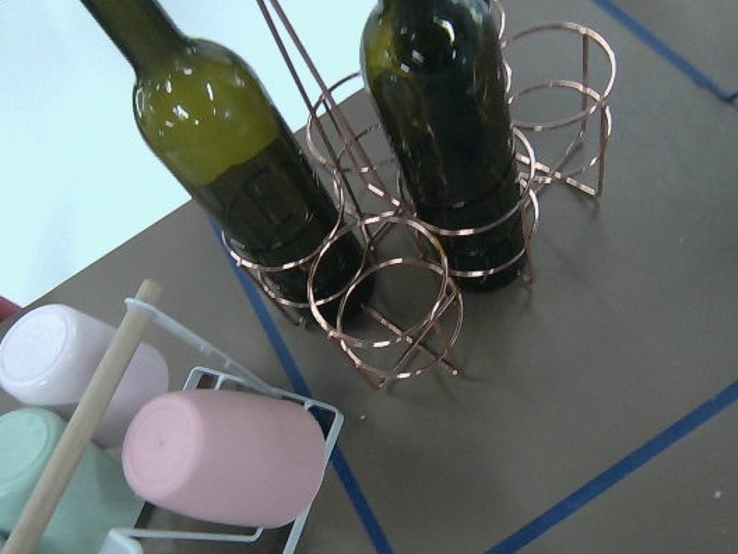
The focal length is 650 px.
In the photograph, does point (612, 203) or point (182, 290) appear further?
point (182, 290)

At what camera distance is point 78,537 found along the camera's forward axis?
1.246 feet

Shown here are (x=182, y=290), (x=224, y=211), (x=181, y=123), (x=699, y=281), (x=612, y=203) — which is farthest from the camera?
(x=182, y=290)

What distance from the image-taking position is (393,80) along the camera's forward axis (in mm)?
316

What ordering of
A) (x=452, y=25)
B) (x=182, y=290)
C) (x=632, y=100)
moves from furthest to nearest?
(x=182, y=290) > (x=632, y=100) > (x=452, y=25)

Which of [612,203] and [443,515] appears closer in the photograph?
[443,515]

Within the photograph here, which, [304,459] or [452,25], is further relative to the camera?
[304,459]

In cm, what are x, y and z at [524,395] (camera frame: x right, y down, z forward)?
(10.9, 8.3, 45.2)

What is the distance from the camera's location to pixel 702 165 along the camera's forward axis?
1.610 ft

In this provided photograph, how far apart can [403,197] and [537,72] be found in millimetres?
228

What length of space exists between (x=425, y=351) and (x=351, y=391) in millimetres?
63

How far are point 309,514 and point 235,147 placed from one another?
0.261 m

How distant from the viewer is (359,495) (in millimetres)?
453

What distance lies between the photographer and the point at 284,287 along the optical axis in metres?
0.463

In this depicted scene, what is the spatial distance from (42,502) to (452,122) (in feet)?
0.900

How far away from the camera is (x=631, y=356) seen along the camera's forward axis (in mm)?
444

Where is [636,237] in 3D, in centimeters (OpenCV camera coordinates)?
(20.0, -3.0, 48.1)

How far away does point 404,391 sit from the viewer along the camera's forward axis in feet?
1.567

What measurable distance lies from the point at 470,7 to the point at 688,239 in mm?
269

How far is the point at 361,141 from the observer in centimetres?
59.1

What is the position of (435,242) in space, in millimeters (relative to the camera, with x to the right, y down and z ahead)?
(44, -23, 431)

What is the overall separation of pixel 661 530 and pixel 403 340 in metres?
0.213

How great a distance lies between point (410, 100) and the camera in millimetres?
322
